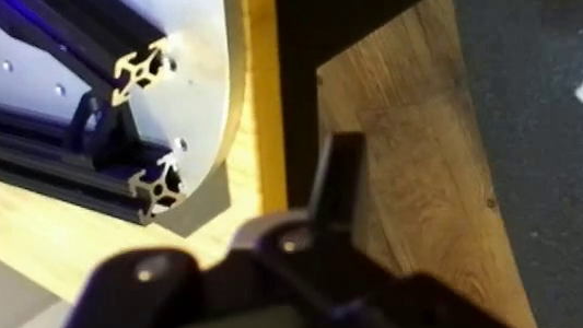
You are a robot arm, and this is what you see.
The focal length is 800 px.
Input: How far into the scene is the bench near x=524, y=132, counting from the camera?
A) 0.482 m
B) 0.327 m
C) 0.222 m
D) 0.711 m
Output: C)
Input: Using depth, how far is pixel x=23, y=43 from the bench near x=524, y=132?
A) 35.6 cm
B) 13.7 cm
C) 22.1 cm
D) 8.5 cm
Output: C)
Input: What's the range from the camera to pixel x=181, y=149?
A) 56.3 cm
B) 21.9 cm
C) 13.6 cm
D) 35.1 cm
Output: D)
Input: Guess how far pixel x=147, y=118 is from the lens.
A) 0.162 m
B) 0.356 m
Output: B)
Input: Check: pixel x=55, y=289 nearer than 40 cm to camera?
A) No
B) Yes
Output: A)
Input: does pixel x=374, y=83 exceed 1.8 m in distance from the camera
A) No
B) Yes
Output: A)
